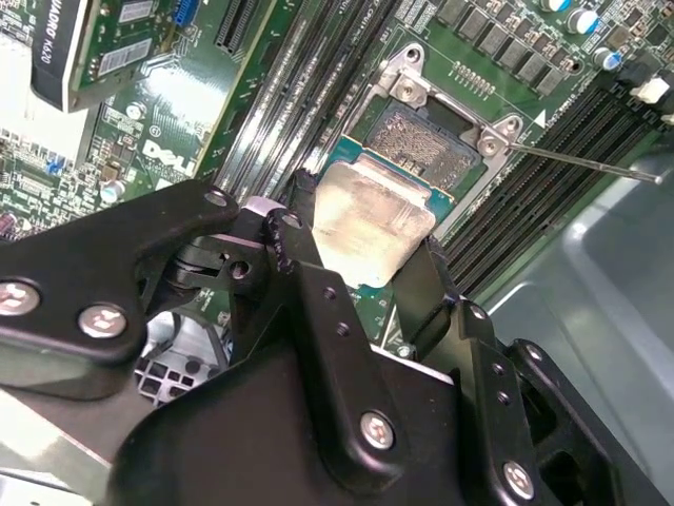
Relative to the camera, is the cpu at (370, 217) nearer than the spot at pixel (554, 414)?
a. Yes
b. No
b.
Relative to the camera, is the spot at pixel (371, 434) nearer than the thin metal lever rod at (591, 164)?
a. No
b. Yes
b.
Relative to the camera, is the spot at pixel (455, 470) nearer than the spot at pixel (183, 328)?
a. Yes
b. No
a.
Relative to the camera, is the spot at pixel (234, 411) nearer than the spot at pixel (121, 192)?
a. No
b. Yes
b.
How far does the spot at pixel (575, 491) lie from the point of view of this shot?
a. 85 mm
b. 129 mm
a.
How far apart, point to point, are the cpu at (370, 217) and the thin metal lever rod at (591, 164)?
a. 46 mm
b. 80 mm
b.
